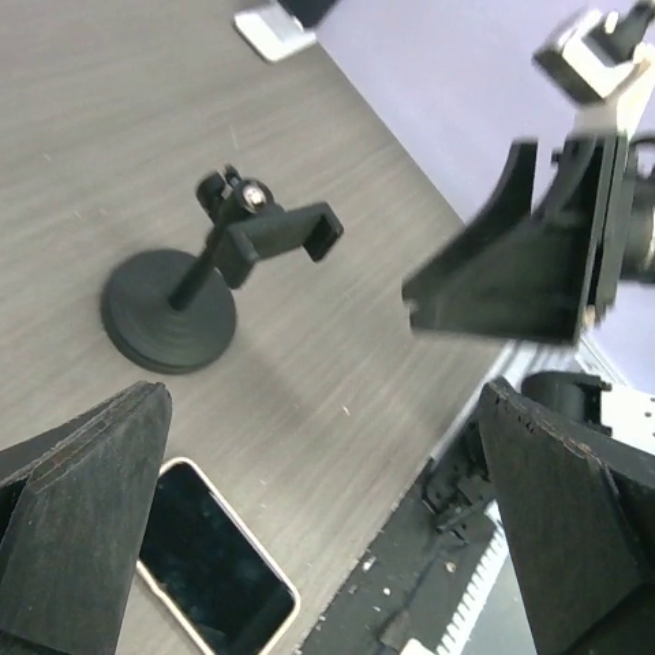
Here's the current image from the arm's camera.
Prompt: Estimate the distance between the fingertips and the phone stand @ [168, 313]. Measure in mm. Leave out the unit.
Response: 313

